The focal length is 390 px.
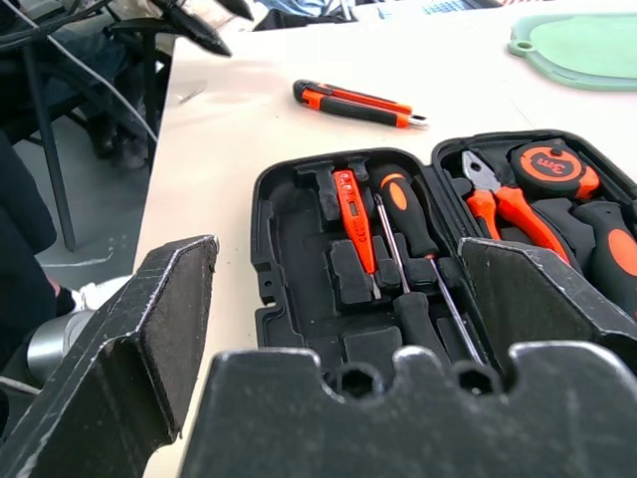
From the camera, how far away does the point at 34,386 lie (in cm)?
35.7

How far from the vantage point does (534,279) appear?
7.1cm

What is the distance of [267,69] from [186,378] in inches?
19.74

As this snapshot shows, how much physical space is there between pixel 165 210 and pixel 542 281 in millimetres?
326

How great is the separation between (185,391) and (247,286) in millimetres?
216

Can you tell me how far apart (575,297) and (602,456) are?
3.0cm

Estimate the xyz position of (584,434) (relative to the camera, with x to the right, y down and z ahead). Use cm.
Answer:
(2.8, 2.0, 4.1)

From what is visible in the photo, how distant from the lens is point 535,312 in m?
0.071

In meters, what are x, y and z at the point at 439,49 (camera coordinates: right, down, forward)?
(0.167, -0.260, 0.535)

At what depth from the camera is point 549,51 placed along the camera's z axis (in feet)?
1.665

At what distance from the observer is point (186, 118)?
0.439m

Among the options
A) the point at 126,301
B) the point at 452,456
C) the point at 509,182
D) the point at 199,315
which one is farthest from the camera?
the point at 509,182

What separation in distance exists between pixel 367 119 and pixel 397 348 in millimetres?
270

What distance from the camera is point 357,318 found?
0.260 meters

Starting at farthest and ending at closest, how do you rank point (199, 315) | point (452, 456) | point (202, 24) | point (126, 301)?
point (202, 24) → point (199, 315) → point (126, 301) → point (452, 456)

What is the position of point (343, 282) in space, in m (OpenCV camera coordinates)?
(0.018, 0.028, 0.260)

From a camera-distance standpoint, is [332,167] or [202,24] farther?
[202,24]

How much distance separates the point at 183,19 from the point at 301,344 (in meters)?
0.399

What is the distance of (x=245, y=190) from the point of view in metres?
0.356

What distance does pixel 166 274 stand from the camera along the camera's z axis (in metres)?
0.069

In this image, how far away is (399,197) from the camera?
0.302 metres

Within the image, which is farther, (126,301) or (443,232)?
(443,232)

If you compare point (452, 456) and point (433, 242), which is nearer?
point (452, 456)
